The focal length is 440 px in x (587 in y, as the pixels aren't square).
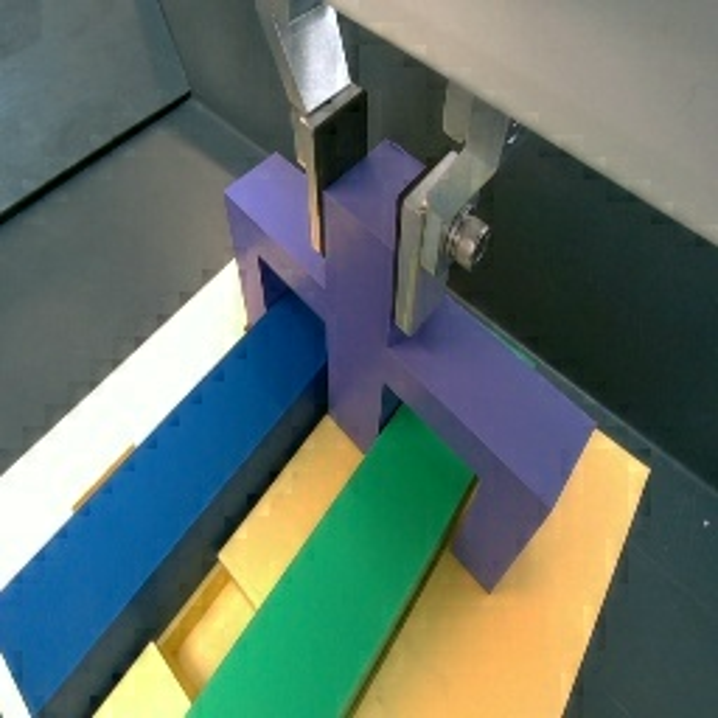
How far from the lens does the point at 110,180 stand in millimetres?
387

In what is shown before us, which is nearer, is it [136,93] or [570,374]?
[570,374]

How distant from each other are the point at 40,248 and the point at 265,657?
0.33 m

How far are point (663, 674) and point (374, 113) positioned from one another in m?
0.30

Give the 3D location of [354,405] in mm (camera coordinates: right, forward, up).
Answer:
(2, 192, -15)

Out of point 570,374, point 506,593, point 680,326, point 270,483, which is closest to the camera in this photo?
point 506,593

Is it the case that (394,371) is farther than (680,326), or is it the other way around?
(680,326)

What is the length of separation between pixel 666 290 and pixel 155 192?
1.245 ft

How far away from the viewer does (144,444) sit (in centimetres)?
17.6

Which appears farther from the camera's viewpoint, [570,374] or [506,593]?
[570,374]

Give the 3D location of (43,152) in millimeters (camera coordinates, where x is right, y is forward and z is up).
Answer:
(-267, 376, 134)

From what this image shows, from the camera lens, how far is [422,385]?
0.496ft

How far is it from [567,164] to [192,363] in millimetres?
224

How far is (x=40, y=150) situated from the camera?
14.77 inches

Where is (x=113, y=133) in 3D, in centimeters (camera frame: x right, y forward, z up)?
(-22.2, 40.5, 15.8)

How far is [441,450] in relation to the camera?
17.5 cm

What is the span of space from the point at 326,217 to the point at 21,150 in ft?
1.19

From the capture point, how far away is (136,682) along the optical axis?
161 millimetres

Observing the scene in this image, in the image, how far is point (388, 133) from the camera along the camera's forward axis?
1.036 ft

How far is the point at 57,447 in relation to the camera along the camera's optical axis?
207 millimetres

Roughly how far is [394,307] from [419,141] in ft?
0.63

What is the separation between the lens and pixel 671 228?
0.22 metres

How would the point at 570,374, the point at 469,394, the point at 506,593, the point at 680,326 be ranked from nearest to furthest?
the point at 469,394 → the point at 506,593 → the point at 680,326 → the point at 570,374
